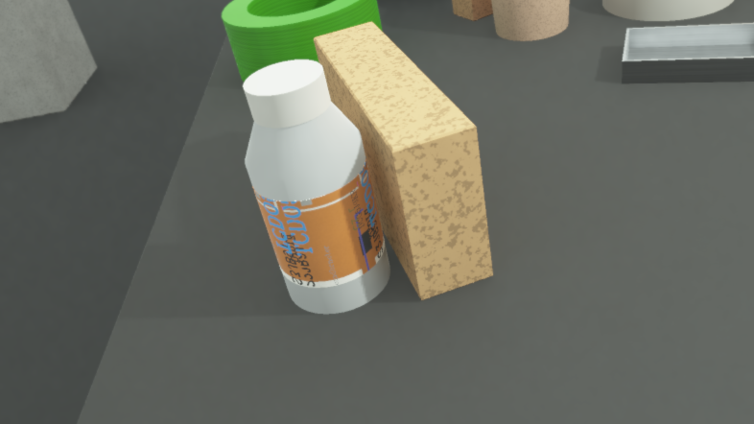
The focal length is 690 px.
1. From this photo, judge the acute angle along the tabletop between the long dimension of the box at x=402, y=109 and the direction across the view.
73 degrees
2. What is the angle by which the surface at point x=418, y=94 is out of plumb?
90 degrees
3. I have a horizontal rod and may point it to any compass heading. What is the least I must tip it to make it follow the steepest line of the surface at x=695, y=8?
90 degrees
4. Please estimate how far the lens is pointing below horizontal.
34 degrees
